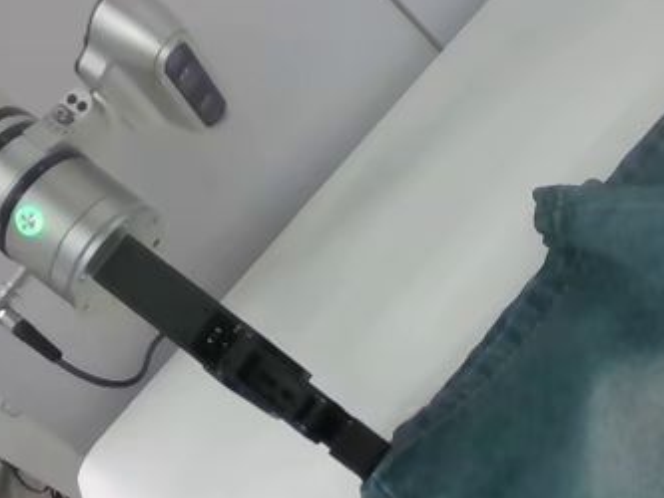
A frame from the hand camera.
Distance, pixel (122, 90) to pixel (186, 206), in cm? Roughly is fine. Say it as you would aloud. Eleven centimetres.
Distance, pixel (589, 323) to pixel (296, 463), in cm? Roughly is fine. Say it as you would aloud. Eighteen centimetres.
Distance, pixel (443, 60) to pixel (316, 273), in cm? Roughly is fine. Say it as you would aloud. Twenty centimetres.
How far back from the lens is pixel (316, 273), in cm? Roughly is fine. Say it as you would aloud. Seventy-seven centimetres.
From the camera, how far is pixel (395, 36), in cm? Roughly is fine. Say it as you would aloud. Eighty-six centimetres.
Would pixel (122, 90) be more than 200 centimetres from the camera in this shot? No.
